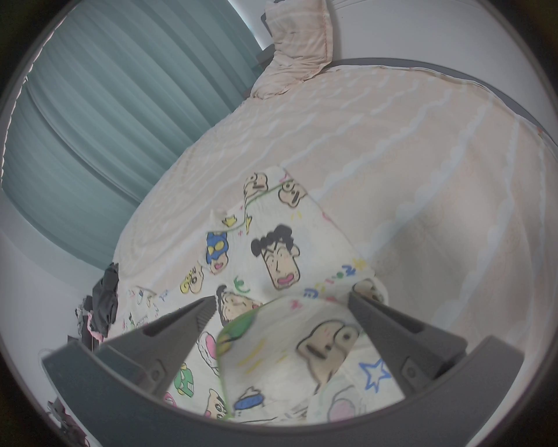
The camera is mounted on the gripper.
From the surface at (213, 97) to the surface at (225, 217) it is 1282 millimetres.
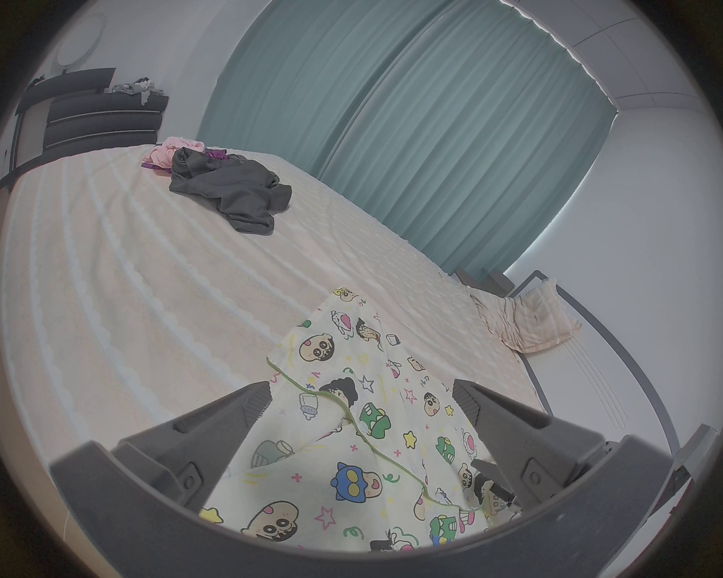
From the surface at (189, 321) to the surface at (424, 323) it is 492 millimetres.
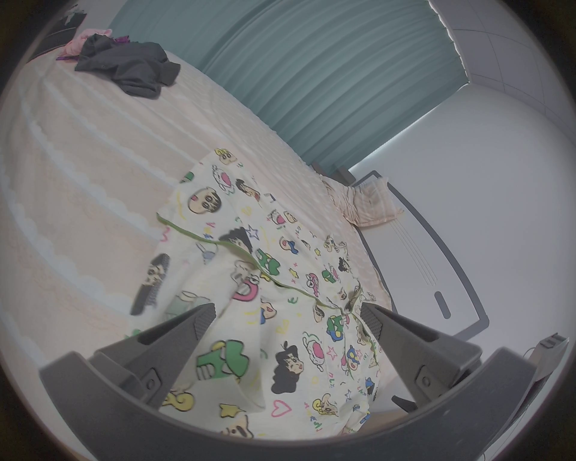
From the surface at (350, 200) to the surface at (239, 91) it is 1303 millimetres.
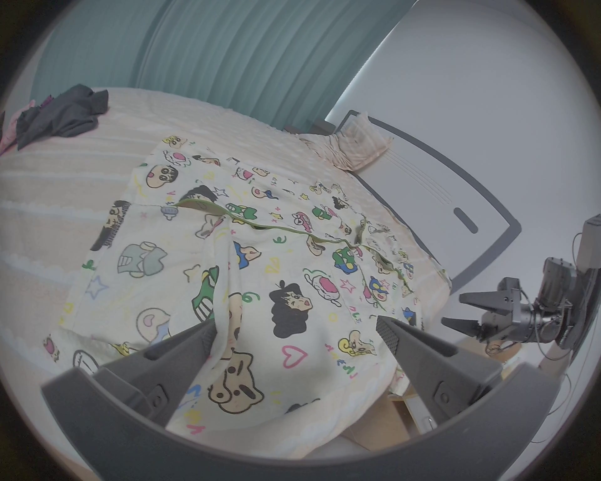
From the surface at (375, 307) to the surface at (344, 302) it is 67 millimetres.
